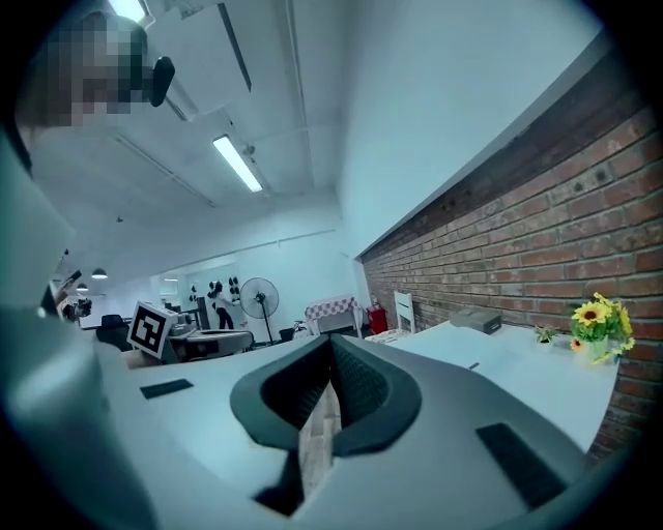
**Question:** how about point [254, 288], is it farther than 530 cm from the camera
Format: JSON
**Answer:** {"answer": false}

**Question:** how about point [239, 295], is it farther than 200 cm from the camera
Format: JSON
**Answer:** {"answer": true}

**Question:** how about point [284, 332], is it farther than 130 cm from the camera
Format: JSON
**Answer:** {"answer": true}

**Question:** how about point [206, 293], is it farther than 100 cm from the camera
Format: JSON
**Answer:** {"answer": true}

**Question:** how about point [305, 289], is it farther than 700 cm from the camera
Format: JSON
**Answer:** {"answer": false}

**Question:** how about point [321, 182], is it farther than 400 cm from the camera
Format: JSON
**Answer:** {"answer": false}

